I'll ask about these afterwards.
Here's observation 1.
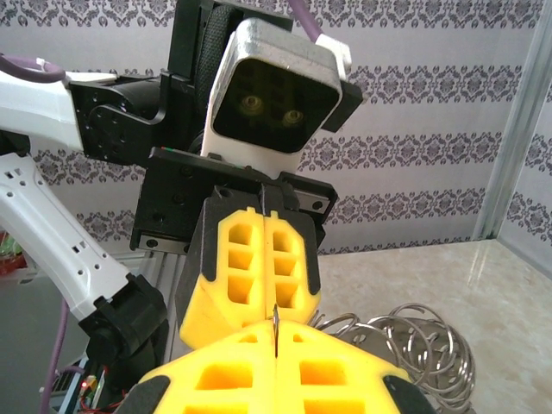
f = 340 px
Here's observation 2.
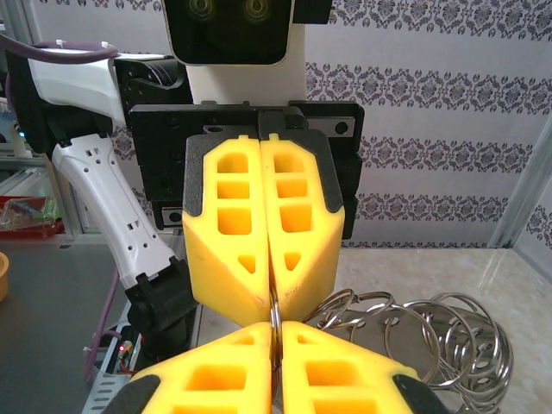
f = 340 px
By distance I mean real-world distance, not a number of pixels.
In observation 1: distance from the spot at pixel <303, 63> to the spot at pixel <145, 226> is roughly 10.8 centimetres
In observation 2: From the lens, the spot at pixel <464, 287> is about 67.1 centimetres away.
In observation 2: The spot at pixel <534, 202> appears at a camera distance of 78.3 centimetres.
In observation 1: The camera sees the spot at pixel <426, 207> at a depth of 79.9 centimetres.
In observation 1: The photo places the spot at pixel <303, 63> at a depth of 12.5 centimetres.
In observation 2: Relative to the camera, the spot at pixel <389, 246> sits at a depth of 85.2 centimetres.
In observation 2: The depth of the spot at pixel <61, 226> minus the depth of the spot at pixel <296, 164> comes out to 61.5 centimetres.
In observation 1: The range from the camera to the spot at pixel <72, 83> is 24.9 centimetres.
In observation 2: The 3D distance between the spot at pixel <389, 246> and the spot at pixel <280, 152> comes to 79.3 centimetres.
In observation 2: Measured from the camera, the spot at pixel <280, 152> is 11.9 centimetres away.
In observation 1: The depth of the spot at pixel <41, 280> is 64.5 centimetres.
